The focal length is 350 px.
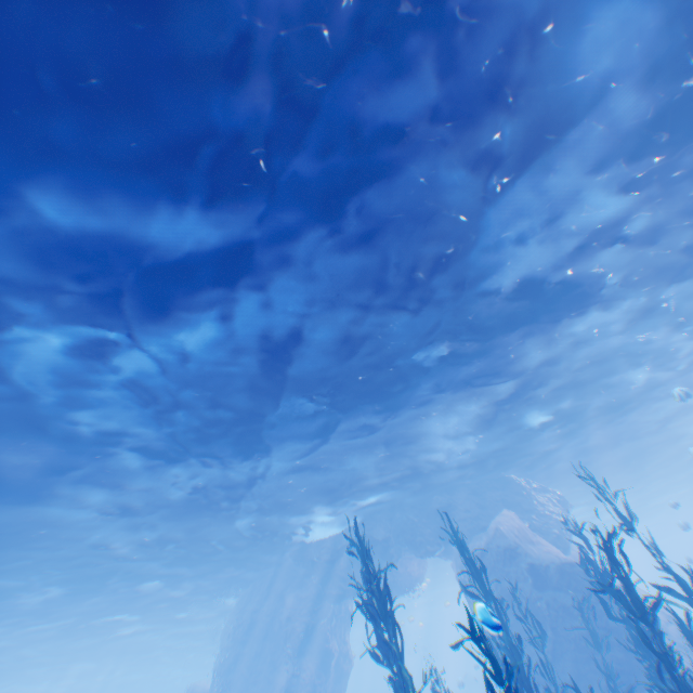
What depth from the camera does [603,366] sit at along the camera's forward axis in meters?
14.8

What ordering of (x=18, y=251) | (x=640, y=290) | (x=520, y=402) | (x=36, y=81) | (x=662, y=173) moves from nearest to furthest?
(x=36, y=81)
(x=18, y=251)
(x=662, y=173)
(x=640, y=290)
(x=520, y=402)

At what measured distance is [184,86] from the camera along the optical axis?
5625mm

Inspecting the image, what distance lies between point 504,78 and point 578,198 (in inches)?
152

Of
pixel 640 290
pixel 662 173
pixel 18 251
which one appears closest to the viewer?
pixel 18 251

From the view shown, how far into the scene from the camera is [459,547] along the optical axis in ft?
33.7

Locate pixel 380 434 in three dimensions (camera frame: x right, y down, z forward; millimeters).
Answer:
(1448, 3747, 14711)

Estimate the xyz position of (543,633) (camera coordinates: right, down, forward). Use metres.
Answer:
(5.89, 8.62, 10.39)

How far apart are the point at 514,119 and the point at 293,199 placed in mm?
4805

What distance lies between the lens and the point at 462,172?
300 inches

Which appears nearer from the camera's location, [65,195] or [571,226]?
[65,195]

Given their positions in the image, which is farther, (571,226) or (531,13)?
(571,226)

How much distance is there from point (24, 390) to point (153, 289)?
488cm

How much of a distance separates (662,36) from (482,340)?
25.7 ft

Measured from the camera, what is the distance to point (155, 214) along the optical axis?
686cm

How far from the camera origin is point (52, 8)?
188 inches

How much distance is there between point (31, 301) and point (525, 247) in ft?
39.3

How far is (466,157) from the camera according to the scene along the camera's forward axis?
7402 mm

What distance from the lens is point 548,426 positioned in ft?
58.3

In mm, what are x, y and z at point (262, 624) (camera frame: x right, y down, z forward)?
(-5665, 18749, 23391)

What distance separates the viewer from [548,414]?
1681cm

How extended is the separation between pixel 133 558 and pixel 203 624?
19324mm
